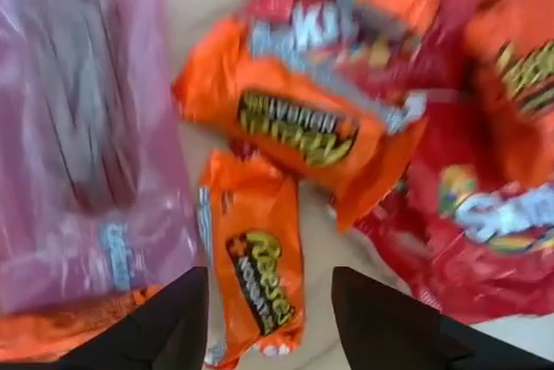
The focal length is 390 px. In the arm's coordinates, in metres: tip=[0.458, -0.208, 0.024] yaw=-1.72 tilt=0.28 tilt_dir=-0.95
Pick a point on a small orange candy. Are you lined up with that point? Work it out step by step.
Small orange candy: at (255, 268)
Spot straight below the gripper: (263, 277)
Error right in the picture ≈ -0.002 m
Error up in the picture ≈ 0.003 m
Picture right, in the arm's axes = (cos(yaw), sin(yaw)) = (cos(-1.72), sin(-1.72)) = (-0.149, -0.989)
Picture up, in the arm's axes = (-sin(yaw), cos(yaw)) = (0.989, -0.149)
Move = error right · picture right + error up · picture up = -0.002 · (-0.149, -0.989) + 0.003 · (0.989, -0.149) = (0.003, 0.002) m
New position = tip + move = (0.458, -0.208) + (0.003, 0.002) = (0.461, -0.206) m
Distance to move = √(0.003² + 0.002²) = 0.004 m
Lined up (within 0.02 m)? 0.004 < 0.02, so yes
